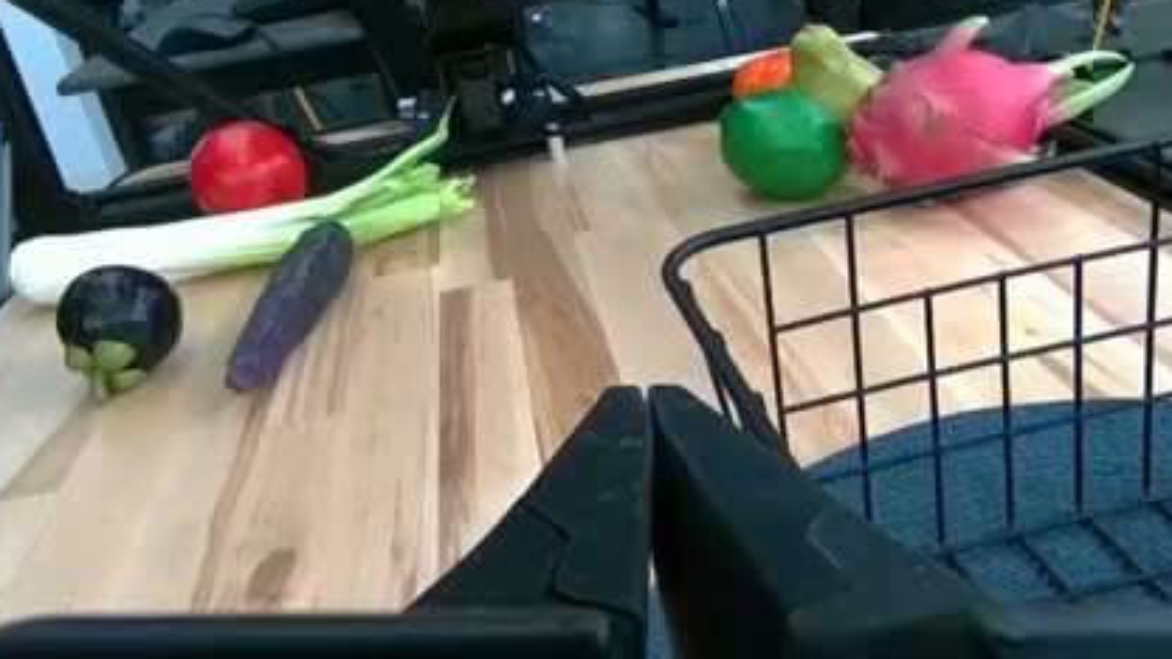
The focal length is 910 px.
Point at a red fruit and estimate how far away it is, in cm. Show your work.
Position in the image: (249, 176)
Endpoints: (191, 174), (299, 156)
Apparent span = sqrt((299 - 191)^2 + (174 - 156)^2) = 109 px
Physical span ≈ 7.8 cm
Depth = focal length * physical span / apparent span = 910 * 7.8 / 109 = 65.1 cm
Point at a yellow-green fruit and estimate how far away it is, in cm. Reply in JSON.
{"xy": [838, 77], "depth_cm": 59.9}
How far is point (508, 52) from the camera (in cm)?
73.9
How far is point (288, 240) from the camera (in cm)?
60.6
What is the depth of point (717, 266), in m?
0.52
